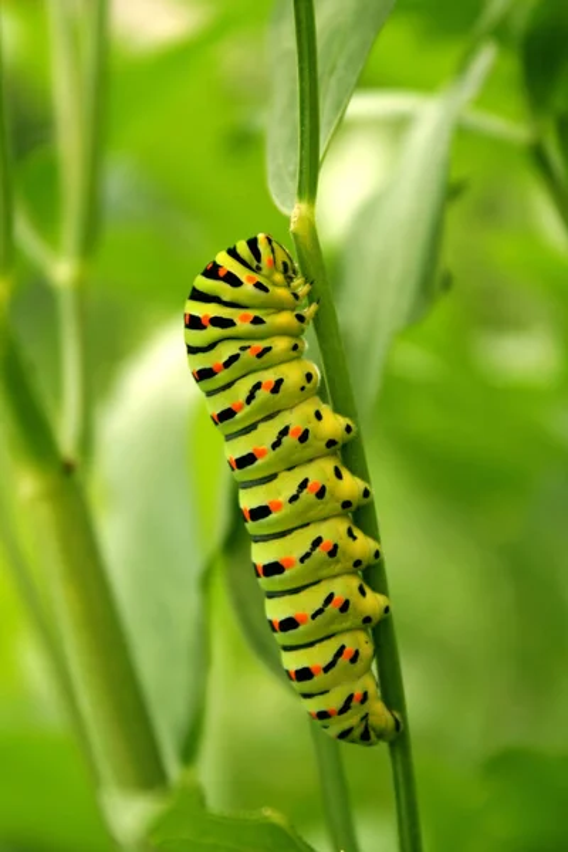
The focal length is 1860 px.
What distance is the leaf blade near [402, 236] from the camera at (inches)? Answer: 6.5 inches
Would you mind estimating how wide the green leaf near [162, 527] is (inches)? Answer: 0.5 inches
